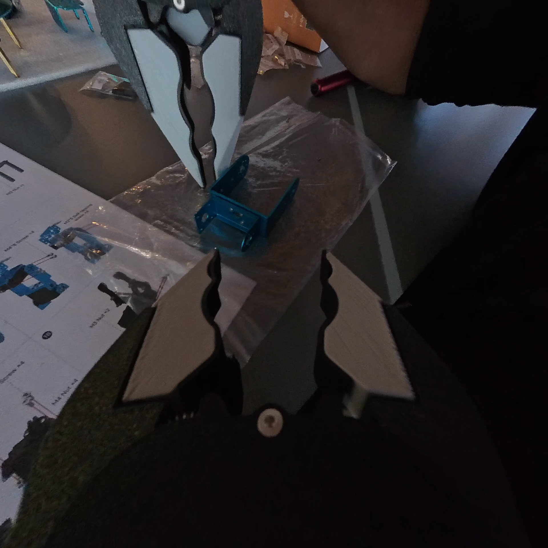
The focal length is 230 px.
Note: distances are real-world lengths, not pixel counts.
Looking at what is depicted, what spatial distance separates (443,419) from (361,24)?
0.37 meters

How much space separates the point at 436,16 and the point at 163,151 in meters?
0.31

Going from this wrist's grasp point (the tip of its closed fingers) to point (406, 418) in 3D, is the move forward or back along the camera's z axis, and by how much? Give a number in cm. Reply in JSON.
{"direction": "back", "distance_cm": 9.6}

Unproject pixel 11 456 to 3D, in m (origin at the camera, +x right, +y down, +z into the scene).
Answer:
(-0.132, 0.092, 0.116)

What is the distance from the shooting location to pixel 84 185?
8.00 inches

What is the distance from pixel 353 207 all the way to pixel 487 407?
18.0cm

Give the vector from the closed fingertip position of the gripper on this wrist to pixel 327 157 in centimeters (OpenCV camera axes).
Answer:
(6.1, -11.8, 10.9)

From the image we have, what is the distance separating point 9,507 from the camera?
10.7 centimetres

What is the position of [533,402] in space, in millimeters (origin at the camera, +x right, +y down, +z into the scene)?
(143, 71, 127)

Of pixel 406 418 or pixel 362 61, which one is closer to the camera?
pixel 406 418

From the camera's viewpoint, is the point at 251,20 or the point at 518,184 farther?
the point at 518,184

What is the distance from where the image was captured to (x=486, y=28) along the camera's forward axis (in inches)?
8.52

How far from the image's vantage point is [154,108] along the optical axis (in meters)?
0.16

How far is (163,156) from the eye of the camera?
0.761 ft

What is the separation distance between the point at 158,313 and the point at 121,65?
0.536ft

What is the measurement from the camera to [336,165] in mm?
257

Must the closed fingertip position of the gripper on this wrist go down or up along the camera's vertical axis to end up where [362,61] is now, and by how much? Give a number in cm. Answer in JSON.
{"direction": "up", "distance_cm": 24.7}

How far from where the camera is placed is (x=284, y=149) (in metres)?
0.26

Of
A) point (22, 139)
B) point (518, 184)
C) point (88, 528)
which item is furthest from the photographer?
point (22, 139)

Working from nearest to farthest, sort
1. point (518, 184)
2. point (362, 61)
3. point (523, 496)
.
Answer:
1. point (523, 496)
2. point (518, 184)
3. point (362, 61)

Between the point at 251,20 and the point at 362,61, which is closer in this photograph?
the point at 251,20

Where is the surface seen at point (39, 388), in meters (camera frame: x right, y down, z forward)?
(-0.133, 0.065, 0.130)

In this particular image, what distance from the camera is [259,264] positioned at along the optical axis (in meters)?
0.19

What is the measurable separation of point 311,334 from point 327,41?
34.6 cm

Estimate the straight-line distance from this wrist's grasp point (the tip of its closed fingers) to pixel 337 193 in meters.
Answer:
0.13

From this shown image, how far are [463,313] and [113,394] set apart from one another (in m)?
0.21

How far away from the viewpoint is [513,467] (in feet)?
0.41
